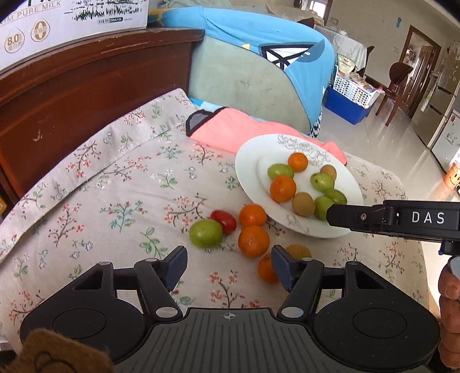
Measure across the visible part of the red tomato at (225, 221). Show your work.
Actual size ≈ 3.0 cm
Opposite edges: (215, 210), (234, 231)
Size in the image = sqrt((234 - 215)^2 + (231 - 210)^2) = 28 px
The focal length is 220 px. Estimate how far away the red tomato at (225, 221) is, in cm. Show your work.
Depth = focal length * actual size / size in the image = 220 * 3.0 / 28 = 23.6 cm
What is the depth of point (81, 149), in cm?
24.1
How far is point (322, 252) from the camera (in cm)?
22.9
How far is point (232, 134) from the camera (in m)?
0.34
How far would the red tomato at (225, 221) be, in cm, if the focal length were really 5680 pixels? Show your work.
Depth = focal length * actual size / size in the image = 5680 * 3.0 / 28 = 608.6 cm
